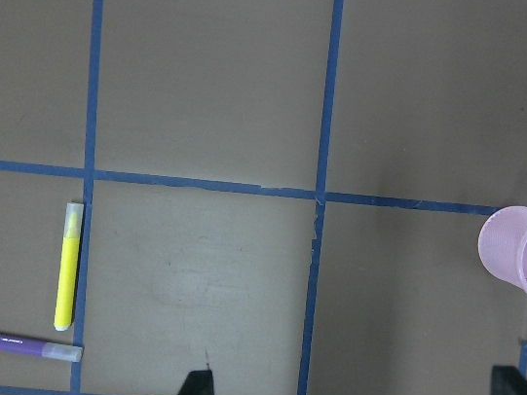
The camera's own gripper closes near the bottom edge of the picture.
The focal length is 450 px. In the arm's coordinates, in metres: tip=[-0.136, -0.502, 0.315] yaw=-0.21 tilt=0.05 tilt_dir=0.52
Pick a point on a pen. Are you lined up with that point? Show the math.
Pen: pixel (70, 250)
Where the gripper would land: (315, 248)
Error right in the picture ~ -0.251 m
Error up in the picture ~ 0.002 m
Picture right, in the arm's axes = (cos(yaw), sin(yaw)) = (cos(-0.21), sin(-0.21)) = (0.978, -0.208)
Picture up, in the arm's axes = (-sin(yaw), cos(yaw)) = (0.208, 0.978)
Move = error right * picture right + error up * picture up = -0.251 * (0.978, -0.208) + 0.002 * (0.208, 0.978) = (-0.245, 0.054) m
New position = tip + move = (-0.136, -0.502) + (-0.245, 0.054) = (-0.381, -0.448) m
Distance to move = sqrt((-0.245)**2 + 0.054**2) = 0.251 m
Lined up (within 0.02 m)? 0.251 >= 0.02, so no
